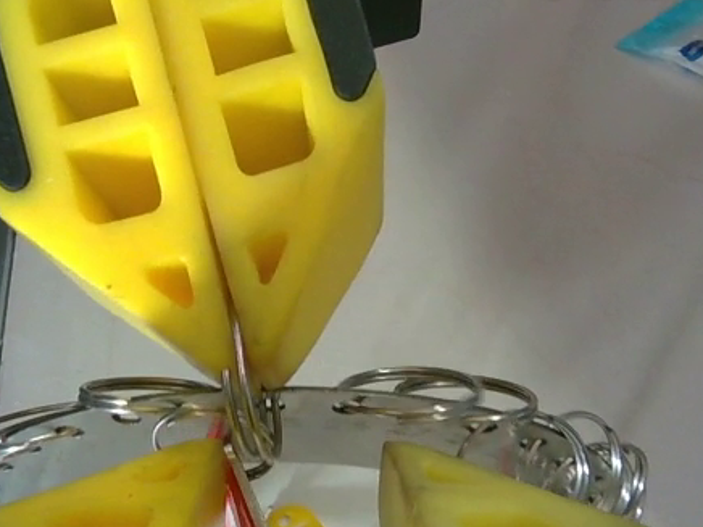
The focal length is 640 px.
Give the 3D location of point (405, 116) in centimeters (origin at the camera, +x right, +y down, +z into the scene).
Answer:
(3.5, -9.6, 41.8)

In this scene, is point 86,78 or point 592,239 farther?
point 592,239

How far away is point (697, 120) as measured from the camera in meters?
0.413

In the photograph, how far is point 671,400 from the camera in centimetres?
29.4

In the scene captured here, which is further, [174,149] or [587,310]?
[587,310]

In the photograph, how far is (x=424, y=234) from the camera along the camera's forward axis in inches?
13.93

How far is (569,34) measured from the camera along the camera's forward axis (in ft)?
1.559

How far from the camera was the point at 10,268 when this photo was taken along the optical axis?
0.339 m

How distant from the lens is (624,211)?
36.4 cm

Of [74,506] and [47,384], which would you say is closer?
[74,506]

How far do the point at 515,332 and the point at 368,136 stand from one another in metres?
0.252

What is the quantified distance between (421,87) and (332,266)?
0.377 meters

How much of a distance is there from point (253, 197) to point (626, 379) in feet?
0.881

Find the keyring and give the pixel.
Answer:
(428, 395)

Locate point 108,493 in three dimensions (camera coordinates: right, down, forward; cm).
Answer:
(-2.8, 2.7, 7.2)

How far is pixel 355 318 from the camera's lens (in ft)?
1.049

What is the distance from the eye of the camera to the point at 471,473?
8.2 cm

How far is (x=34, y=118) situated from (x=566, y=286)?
0.977 ft
